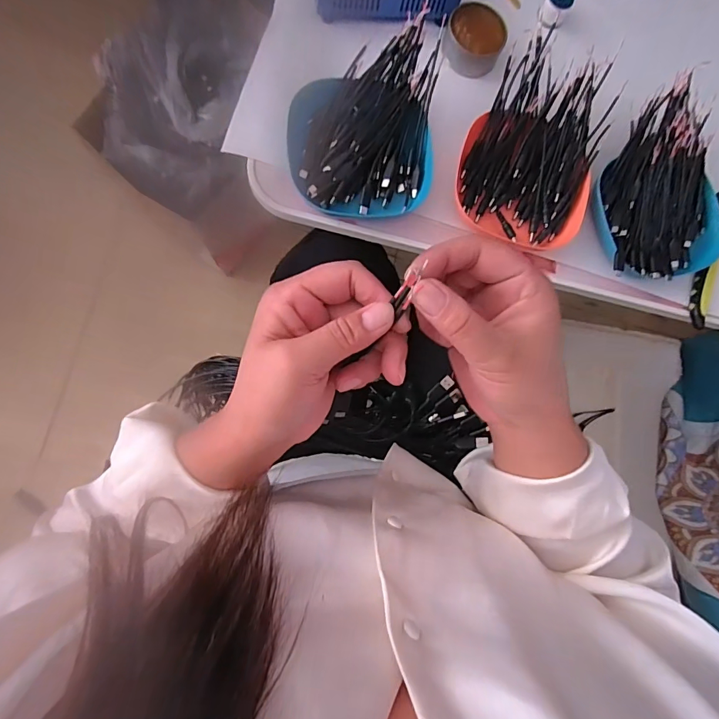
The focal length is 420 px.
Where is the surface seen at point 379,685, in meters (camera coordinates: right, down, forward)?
(0.009, 0.150, 0.185)

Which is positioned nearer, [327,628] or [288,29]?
[327,628]

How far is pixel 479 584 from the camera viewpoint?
241mm

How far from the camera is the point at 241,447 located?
0.767 ft

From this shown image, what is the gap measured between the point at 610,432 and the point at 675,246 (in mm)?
592

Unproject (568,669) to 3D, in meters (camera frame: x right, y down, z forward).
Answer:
(0.104, 0.154, 0.198)

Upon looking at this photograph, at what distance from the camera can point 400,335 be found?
0.786ft

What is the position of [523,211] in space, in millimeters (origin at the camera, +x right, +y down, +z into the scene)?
(173, -155, 450)

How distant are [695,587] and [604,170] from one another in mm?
686

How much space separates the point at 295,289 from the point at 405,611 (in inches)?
7.12

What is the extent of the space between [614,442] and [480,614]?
2.785 feet

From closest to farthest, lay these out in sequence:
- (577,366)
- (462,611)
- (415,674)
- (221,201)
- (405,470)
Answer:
(415,674) → (462,611) → (405,470) → (221,201) → (577,366)

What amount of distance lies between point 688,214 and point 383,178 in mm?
329

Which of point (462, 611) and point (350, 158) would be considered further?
point (350, 158)

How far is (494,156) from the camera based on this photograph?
0.446m

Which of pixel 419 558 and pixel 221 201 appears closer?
pixel 419 558

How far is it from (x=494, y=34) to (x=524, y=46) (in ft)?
0.150

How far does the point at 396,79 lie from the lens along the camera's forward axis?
1.389 ft

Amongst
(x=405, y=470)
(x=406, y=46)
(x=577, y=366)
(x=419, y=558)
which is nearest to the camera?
(x=419, y=558)

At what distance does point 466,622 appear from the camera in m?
0.217

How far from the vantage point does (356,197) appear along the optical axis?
1.403ft

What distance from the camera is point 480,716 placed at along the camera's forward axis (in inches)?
6.72

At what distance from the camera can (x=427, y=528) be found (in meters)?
0.277
